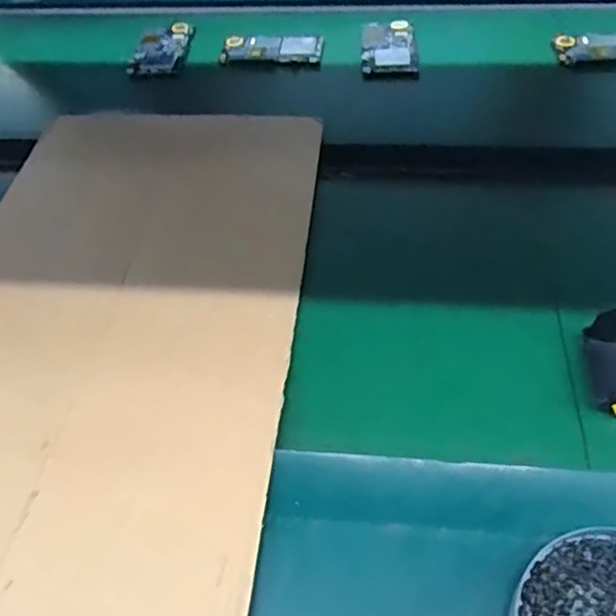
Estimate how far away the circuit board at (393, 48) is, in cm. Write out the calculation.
Endpoints: (360, 50), (417, 50)
Physical size ≈ 6.9 cm
Size in the image = 417 - 360 = 57 px
Focal length ≈ 600 px
Distance from the camera = focal length · physical size / size in the image = 600 · 6.9 / 57 = 72.6 cm
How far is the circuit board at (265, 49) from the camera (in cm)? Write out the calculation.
Endpoints: (220, 51), (322, 51)
Physical size ≈ 12.5 cm
Size in the image = 322 - 220 = 102 px
Distance from the camera = focal length · physical size / size in the image = 600 · 12.5 / 102 = 73.5 cm
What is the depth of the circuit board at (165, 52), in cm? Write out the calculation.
Endpoints: (126, 73), (193, 26)
Physical size ≈ 10.3 cm
Size in the image = √((193 - 126)² + (73 - 26)²) = 82 px
Distance from the camera = focal length · physical size / size in the image = 600 · 10.3 / 82 = 75.4 cm
